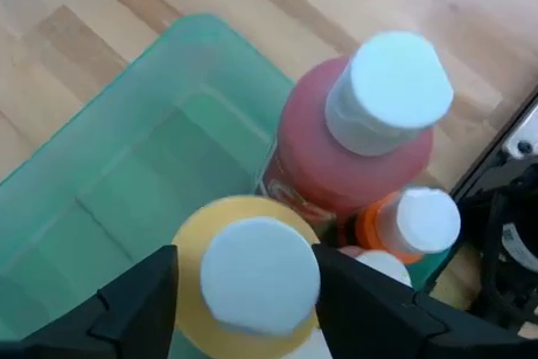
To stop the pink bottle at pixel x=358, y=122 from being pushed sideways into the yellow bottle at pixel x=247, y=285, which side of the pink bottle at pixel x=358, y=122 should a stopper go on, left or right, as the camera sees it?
left
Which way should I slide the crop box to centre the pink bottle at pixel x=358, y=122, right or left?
right
